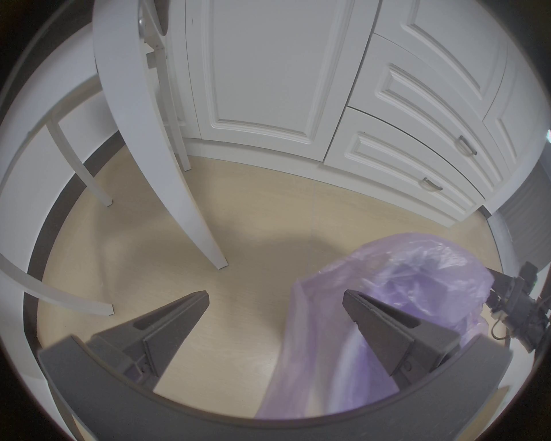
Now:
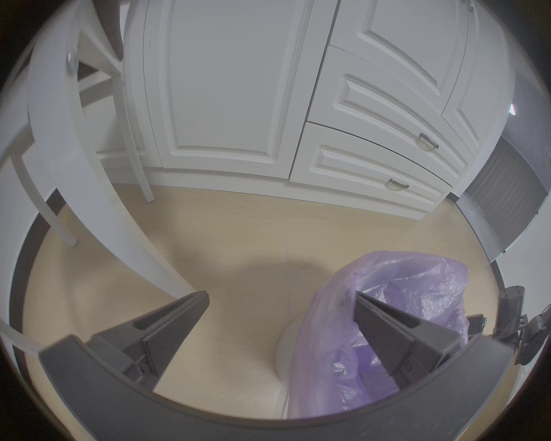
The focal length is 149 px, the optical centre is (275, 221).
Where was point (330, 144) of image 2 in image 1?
[368, 132]
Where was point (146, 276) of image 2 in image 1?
[186, 230]
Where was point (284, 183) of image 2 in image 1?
[318, 166]
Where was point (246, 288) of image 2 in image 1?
[270, 259]
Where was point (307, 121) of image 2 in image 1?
[348, 105]
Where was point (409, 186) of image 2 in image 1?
[443, 189]
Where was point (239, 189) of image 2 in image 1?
[273, 166]
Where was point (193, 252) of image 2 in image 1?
[225, 220]
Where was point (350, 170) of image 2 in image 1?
[386, 161]
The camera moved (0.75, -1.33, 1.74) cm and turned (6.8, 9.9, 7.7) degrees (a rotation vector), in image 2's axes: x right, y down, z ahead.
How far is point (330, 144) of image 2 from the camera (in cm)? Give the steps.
In image 1: (368, 132)
Lens distortion: too large to triangulate
Estimated depth ≈ 35.4 cm
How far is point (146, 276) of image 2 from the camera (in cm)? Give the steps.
In image 1: (186, 230)
Lens distortion: too large to triangulate
Estimated depth ≈ 11.8 cm
